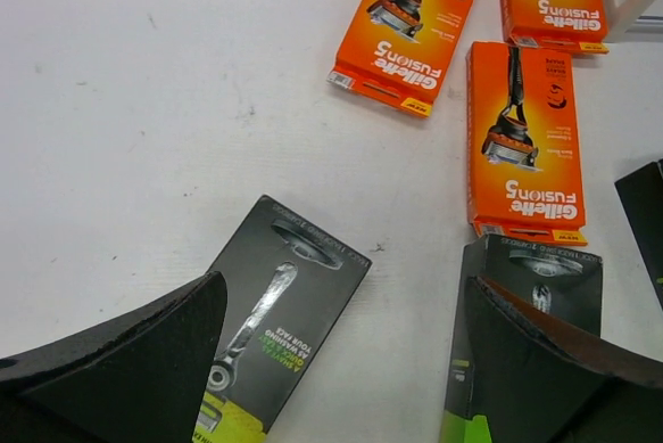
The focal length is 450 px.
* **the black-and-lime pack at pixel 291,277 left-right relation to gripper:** left
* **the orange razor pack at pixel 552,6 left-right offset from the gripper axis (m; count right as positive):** +0.190
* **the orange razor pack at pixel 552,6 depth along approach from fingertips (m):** 0.374
